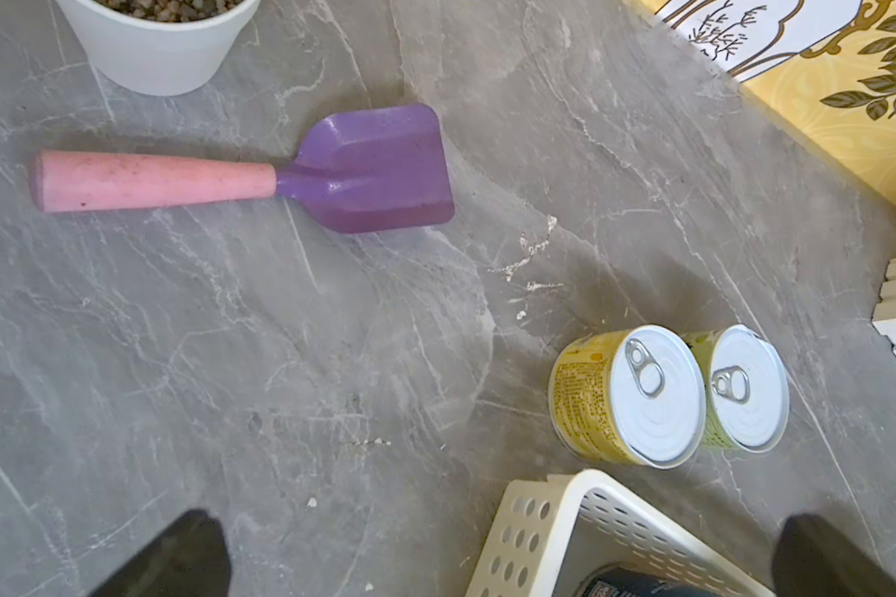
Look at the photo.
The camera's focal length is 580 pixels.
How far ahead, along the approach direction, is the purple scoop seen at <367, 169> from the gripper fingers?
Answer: 25.2 cm
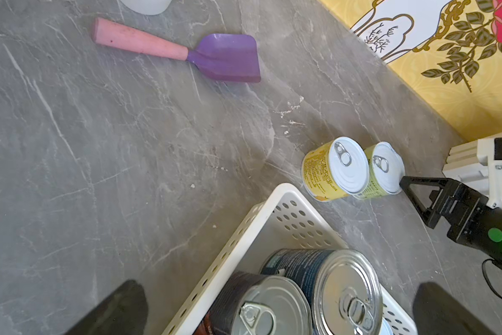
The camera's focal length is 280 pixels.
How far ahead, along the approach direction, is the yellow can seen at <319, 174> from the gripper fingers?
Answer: 25.3 cm
